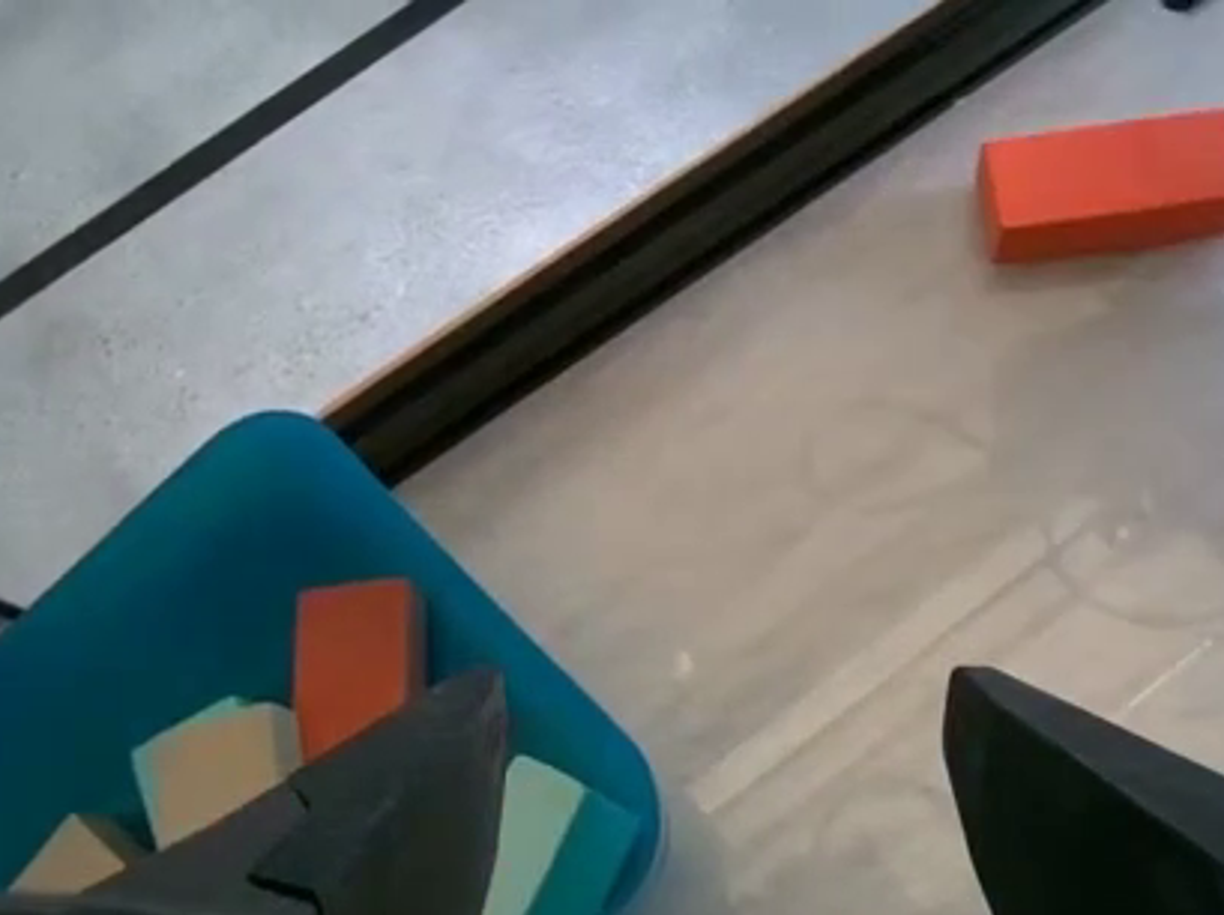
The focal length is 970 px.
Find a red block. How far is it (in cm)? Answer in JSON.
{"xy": [354, 659], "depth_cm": 23.2}
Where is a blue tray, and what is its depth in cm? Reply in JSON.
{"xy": [94, 647], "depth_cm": 20.9}
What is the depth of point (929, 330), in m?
0.255
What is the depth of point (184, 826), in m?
0.219
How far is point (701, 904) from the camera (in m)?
0.216
